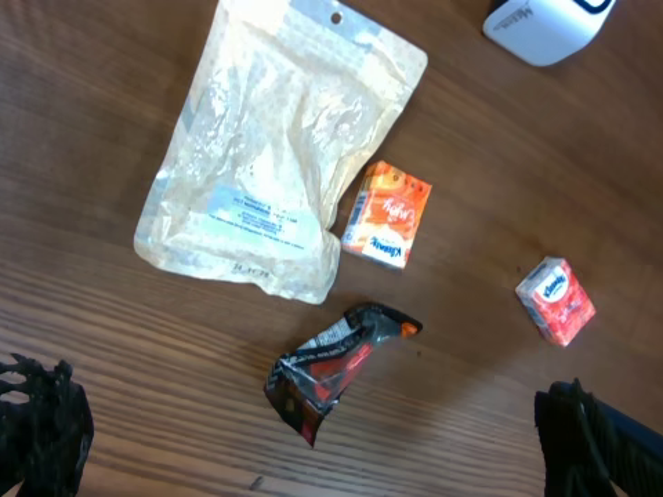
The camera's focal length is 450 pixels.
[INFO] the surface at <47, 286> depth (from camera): 0.287 m.
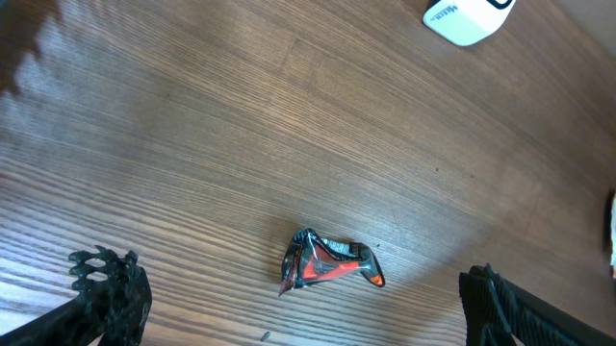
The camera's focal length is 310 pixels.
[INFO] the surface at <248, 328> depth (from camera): 0.346 m.
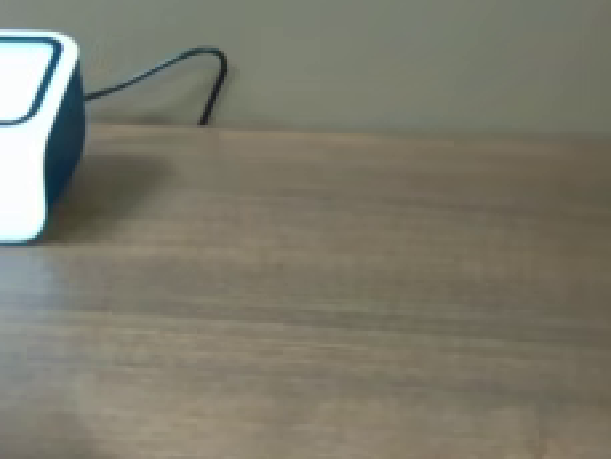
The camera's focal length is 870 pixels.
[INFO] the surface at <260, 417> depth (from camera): 0.374 m.
